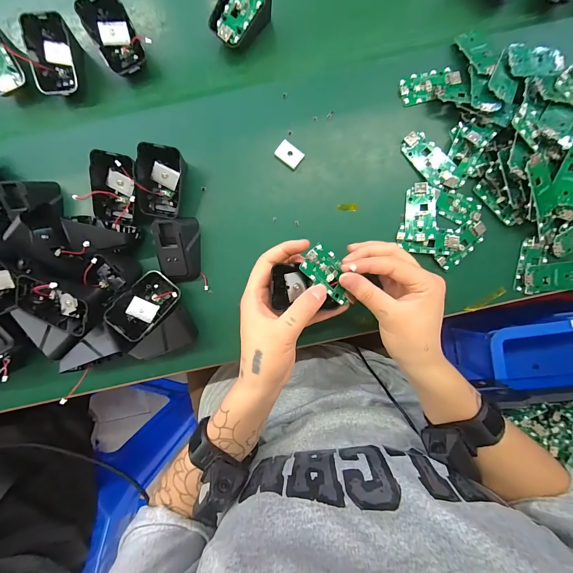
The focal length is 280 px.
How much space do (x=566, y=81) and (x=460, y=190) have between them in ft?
0.470

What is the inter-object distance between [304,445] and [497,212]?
336 mm

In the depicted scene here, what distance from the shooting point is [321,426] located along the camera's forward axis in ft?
1.069

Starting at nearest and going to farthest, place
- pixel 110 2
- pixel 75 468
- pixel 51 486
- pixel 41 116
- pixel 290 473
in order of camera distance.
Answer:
pixel 290 473 → pixel 110 2 → pixel 41 116 → pixel 51 486 → pixel 75 468

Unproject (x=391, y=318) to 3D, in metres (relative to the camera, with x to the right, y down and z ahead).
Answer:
(0.092, 0.028, 0.245)

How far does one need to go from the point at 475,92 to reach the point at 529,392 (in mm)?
359

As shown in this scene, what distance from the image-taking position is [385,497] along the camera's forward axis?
21.3 cm

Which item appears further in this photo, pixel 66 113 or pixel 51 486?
pixel 51 486

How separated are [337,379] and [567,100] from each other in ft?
1.347

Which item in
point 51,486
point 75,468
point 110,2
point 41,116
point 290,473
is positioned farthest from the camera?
point 75,468

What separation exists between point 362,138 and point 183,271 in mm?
246

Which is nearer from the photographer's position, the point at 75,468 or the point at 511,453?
the point at 511,453

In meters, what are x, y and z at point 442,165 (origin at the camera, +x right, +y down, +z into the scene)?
(0.173, -0.133, 0.310)

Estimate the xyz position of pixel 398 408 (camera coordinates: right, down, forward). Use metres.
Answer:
(0.142, 0.155, 0.356)

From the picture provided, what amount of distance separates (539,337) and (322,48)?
74.7 cm

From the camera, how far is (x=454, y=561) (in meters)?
0.169

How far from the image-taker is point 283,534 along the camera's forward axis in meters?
0.193

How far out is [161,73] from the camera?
328mm

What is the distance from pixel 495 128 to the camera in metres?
0.296

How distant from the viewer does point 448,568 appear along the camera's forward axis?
167mm

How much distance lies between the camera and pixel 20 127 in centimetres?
32.9

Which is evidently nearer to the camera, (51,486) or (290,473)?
(290,473)

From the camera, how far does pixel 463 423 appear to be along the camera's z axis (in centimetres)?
26.9
